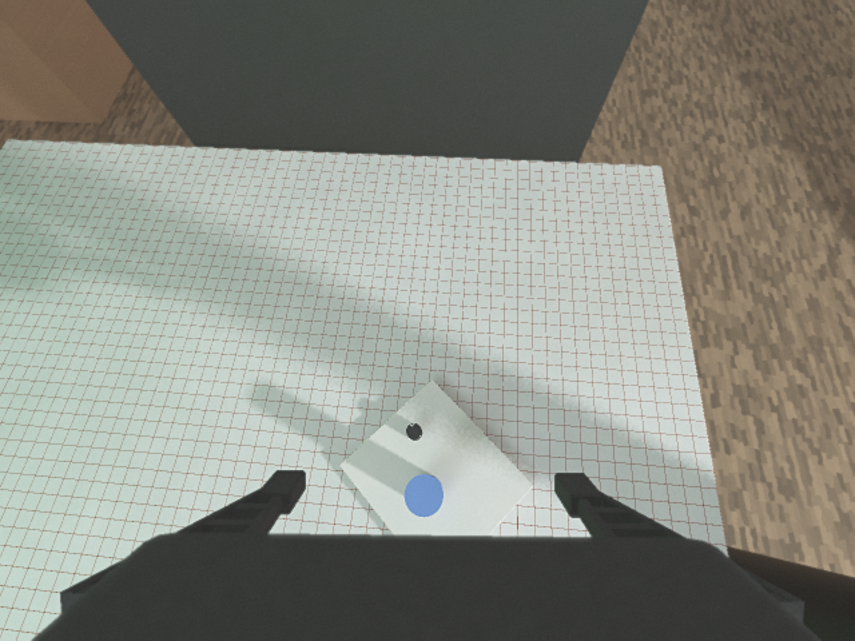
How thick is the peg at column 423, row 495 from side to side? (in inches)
0.8
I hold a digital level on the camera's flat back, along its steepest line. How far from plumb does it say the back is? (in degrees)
68
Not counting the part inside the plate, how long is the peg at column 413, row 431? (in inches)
0.5
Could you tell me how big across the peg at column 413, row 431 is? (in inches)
0.4
